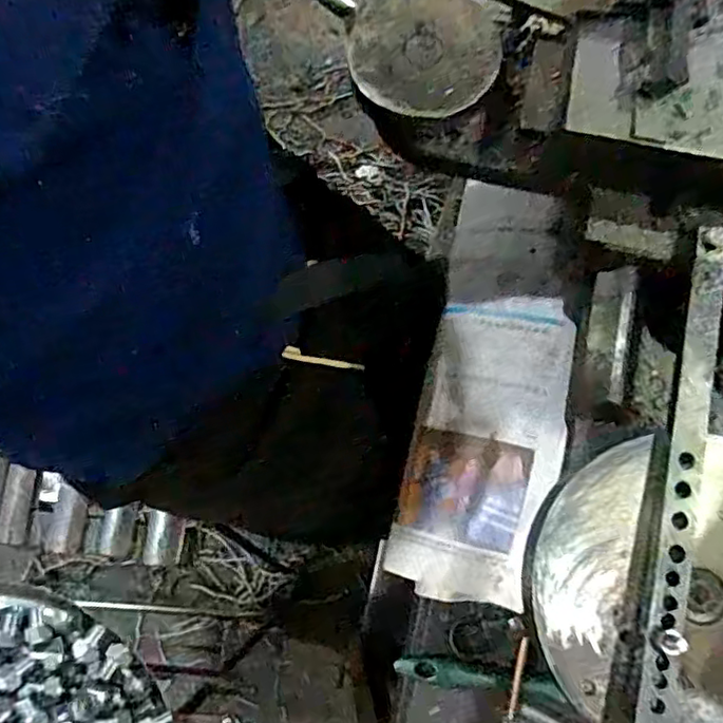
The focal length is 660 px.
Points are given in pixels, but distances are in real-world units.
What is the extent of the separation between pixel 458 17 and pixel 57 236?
0.32m

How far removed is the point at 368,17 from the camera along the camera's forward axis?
1.454 feet

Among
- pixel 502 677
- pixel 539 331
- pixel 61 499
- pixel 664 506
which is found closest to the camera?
pixel 664 506

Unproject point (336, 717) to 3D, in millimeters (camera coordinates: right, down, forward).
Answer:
(-48, 662, 1214)

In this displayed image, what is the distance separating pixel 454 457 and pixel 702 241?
0.23 metres

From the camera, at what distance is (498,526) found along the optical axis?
500 mm

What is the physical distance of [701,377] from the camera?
411mm

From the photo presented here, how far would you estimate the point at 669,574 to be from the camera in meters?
0.38

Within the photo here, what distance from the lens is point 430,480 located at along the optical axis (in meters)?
0.53

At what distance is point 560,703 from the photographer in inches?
19.37

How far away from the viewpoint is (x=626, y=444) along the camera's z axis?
0.40 meters

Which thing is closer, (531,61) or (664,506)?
(664,506)

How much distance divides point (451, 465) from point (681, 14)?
13.02 inches

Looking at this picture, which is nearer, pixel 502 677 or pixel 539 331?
pixel 502 677

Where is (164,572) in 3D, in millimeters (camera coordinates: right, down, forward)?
(-359, 383, 1165)

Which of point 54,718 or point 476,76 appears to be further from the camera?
point 54,718

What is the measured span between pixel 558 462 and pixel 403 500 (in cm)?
12.5

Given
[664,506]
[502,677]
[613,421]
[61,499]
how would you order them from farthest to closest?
[61,499] > [502,677] > [613,421] > [664,506]

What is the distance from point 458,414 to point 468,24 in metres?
0.28

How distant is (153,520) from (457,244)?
39.3 cm

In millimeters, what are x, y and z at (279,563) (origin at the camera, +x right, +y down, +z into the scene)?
(-149, 362, 1167)

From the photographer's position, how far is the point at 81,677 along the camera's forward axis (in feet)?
1.69

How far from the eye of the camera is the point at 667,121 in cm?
39.9
